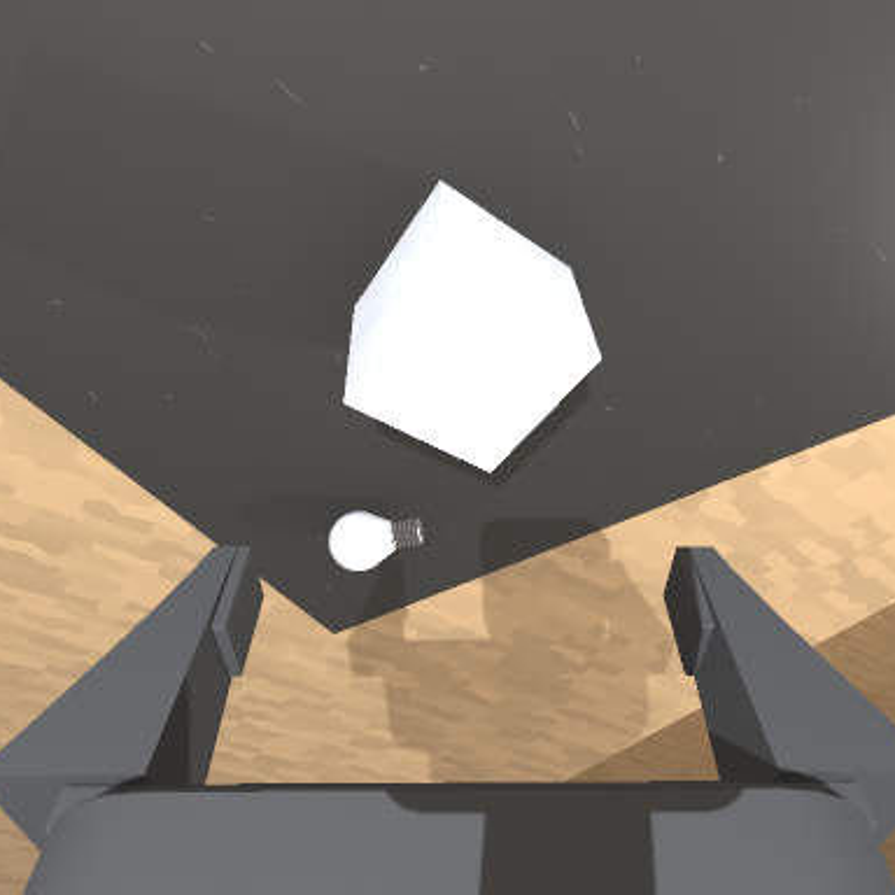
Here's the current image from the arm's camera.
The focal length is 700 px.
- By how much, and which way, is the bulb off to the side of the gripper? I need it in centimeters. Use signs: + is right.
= -4.6
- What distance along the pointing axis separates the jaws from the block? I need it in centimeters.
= 10.6
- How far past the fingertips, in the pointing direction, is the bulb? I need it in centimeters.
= 15.0
